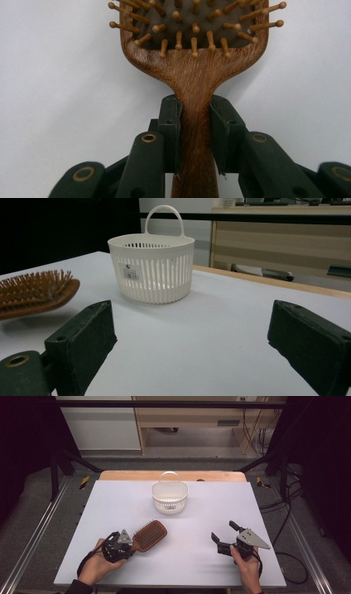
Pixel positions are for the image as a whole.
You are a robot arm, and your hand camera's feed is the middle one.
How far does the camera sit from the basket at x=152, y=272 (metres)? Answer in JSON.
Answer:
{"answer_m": 0.286}
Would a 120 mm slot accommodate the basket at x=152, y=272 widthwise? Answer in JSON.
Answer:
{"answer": false}
